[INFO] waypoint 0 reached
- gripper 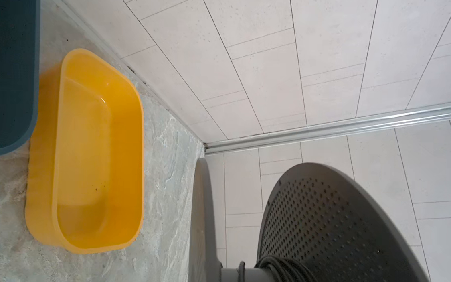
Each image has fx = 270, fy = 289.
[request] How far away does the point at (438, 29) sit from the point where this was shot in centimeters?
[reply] The camera is separated from the point at (438, 29) by 53.5 cm.
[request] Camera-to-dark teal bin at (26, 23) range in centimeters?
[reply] In this image, the depth of the dark teal bin at (26, 23) is roughly 28.3 cm.
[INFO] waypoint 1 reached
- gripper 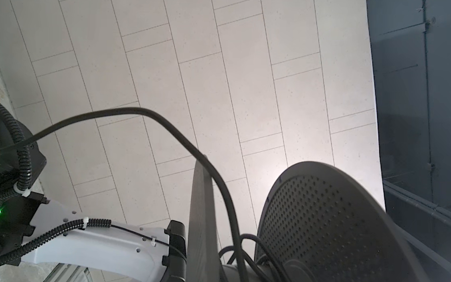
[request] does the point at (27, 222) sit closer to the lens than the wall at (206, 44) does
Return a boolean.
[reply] True
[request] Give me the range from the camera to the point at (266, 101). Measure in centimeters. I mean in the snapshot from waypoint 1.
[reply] From the lens, the point at (266, 101) is about 77.0 cm away.
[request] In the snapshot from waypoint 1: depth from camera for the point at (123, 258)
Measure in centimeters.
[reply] In camera coordinates, the point at (123, 258) has a depth of 33.1 cm.
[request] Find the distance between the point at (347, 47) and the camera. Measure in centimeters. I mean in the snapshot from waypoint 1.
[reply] From the lens, the point at (347, 47) is about 76.2 cm away.
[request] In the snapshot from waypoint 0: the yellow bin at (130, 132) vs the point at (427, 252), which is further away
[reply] Comparing the yellow bin at (130, 132) with the point at (427, 252), the object at greater depth is the point at (427, 252).
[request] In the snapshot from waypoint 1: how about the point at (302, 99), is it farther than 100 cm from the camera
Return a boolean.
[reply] False
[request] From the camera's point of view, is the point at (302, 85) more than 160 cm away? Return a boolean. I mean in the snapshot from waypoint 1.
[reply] False
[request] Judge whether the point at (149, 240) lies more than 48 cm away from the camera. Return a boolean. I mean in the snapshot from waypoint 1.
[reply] False
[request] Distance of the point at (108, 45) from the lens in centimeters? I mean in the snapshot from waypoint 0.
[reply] The camera is separated from the point at (108, 45) by 51.9 cm.
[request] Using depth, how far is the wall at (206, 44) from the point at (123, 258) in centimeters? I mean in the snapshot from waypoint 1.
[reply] The distance from the wall at (206, 44) to the point at (123, 258) is 55.7 cm.
